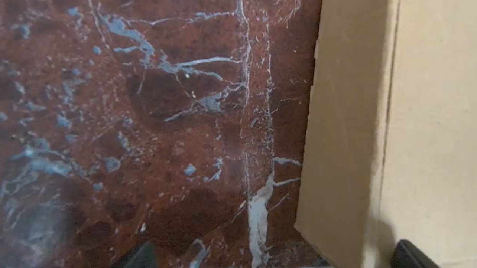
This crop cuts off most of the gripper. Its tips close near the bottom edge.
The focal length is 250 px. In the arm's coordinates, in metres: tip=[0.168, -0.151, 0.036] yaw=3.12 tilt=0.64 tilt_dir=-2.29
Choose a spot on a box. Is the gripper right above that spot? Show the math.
Box: at (435, 159)
Spot straight below the gripper: (243, 224)
Error right in the picture ≈ 0.066 m
Error up in the picture ≈ 0.032 m
Picture right, in the arm's axes = (cos(yaw), sin(yaw)) = (cos(3.12), sin(3.12)) = (-1.000, 0.022)
Picture up, in the arm's axes = (-sin(yaw), cos(yaw)) = (-0.022, -1.000)
Move = error right × picture right + error up × picture up = 0.066 × (-1.000, 0.022) + 0.032 × (-0.022, -1.000) = (-0.067, -0.031) m
Goal = tip + move = (0.168, -0.151) + (-0.067, -0.031) = (0.101, -0.182) m
Length of the move = √((-0.067)² + (-0.031)²) = 0.074 m
Lined up (within 0.02 m)? 0.074 ≥ 0.02, so no
